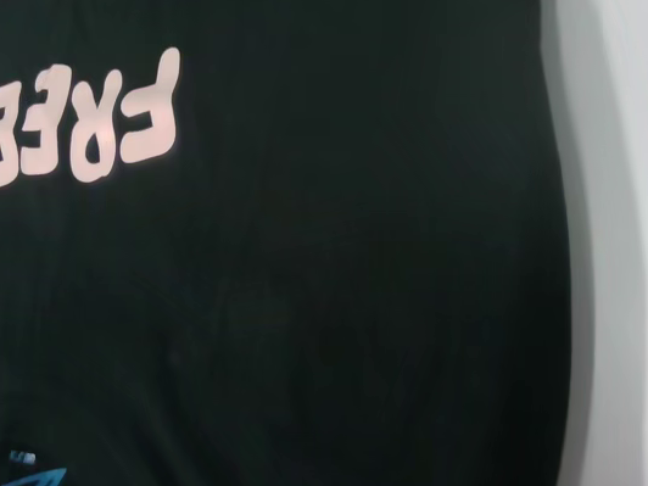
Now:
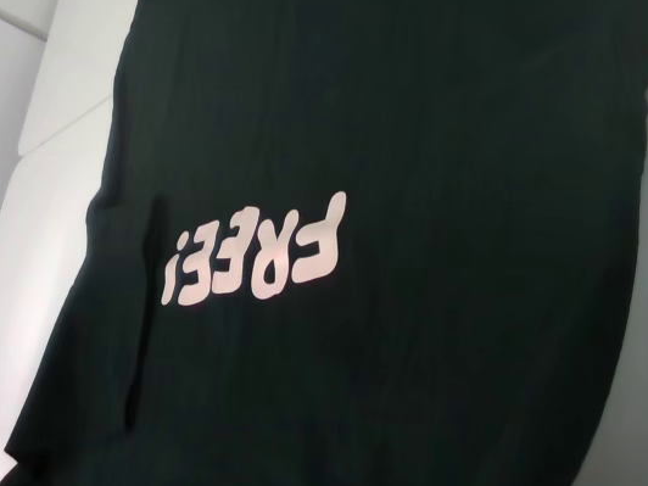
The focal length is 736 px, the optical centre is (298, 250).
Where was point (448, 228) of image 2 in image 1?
[308, 98]
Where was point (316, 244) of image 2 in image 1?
[147, 114]
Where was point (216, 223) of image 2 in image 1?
[17, 85]
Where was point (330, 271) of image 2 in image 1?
[167, 148]
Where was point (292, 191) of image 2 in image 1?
[112, 46]
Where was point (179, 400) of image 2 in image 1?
out of view
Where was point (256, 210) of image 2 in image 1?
[67, 69]
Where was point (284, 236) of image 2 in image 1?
[106, 104]
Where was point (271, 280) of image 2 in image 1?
[94, 159]
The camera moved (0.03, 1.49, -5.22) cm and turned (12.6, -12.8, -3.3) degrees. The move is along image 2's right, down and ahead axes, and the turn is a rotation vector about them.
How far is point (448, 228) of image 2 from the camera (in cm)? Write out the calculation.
Match in image 1: (308, 98)
Lens distortion: small
Corrected for the turn = (308, 98) rotated by (-12.6, 12.8, 3.3) degrees = (479, 266)
Shift in y = 266 - 228 = 38 px
Pixels from centre = 266 - 250 = 16 px
Depth = (focal length * move down - pixels from centre * move ahead) / shift = (736 * 1.49 - 16 * (-5.22)) / 38 = (1096.64 - (-83.52)) / 38 = 1180.16 / 38 = 31.1 cm
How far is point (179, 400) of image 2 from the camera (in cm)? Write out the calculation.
Match in image 1: out of view, so can't triangulate
Depth by eye ~ 42.5 cm
